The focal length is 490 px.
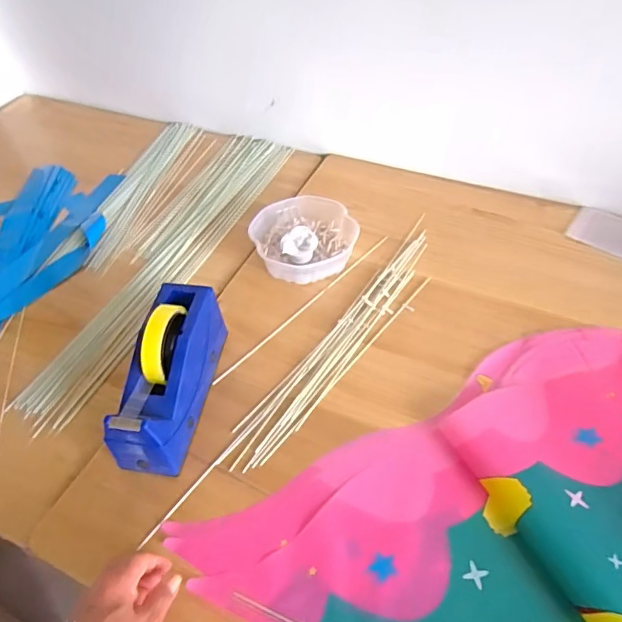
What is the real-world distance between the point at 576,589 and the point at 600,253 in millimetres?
478

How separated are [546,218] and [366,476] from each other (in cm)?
53.3

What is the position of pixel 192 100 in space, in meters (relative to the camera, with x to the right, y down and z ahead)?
(-0.287, -0.511, 1.200)

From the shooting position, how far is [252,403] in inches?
23.60

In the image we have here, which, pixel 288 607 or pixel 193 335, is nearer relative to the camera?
pixel 288 607

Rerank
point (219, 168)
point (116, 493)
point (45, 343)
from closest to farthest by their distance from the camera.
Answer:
point (116, 493) → point (45, 343) → point (219, 168)

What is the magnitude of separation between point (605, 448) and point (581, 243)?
0.348 metres

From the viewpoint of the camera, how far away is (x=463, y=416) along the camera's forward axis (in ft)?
1.852

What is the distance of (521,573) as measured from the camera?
1.516 ft

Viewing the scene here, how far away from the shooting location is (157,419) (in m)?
0.490

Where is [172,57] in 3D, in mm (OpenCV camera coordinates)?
(-326, -596, 1163)

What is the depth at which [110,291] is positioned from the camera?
29.53 inches

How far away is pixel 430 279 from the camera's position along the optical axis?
0.716 metres

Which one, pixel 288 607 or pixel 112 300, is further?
pixel 112 300

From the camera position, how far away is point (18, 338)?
68.3 cm

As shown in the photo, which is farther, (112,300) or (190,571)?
(112,300)

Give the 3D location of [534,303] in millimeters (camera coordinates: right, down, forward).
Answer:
(303, -10, 671)

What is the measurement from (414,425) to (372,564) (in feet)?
0.526

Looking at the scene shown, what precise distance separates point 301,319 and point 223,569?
1.056 ft

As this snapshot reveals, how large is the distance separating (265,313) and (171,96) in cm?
82.6

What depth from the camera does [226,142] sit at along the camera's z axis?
100.7 cm

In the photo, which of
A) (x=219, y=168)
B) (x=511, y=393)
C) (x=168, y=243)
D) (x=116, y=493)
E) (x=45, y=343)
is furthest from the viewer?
(x=219, y=168)

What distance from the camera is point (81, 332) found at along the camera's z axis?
687mm
